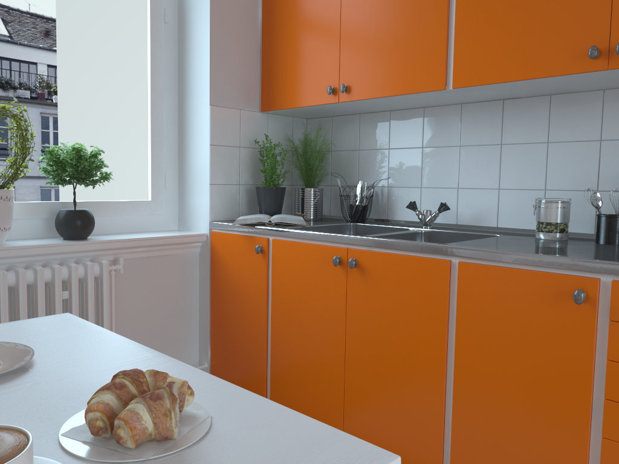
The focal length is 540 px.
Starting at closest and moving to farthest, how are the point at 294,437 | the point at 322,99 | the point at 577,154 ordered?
the point at 294,437 → the point at 577,154 → the point at 322,99

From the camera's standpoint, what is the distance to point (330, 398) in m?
2.08

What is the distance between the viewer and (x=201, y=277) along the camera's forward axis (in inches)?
104

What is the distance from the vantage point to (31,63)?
2.19m

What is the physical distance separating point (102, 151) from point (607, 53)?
1855mm

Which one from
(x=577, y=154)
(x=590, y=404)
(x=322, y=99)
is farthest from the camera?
(x=322, y=99)

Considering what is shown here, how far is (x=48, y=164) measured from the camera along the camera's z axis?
2.17 metres

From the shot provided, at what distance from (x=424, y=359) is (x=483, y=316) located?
270 millimetres

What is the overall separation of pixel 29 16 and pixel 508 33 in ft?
6.07

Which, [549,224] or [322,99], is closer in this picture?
[549,224]

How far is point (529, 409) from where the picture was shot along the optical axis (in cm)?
154

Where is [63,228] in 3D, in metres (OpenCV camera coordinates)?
(-0.93, 0.01, 2.17)

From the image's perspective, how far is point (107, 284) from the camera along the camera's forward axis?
217cm

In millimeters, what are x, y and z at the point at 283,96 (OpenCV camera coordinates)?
(-50, -632, 2623)

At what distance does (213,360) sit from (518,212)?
1.54 metres

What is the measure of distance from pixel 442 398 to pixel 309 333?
595 mm

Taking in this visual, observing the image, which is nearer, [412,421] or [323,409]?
[412,421]

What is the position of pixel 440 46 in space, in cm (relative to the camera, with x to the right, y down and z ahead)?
(55, -68, 202)

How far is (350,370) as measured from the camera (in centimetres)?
200

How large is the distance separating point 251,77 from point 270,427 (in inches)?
91.0

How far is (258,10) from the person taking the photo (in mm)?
2706

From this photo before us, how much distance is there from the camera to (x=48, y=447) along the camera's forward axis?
0.57 m

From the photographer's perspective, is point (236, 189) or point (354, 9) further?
point (236, 189)
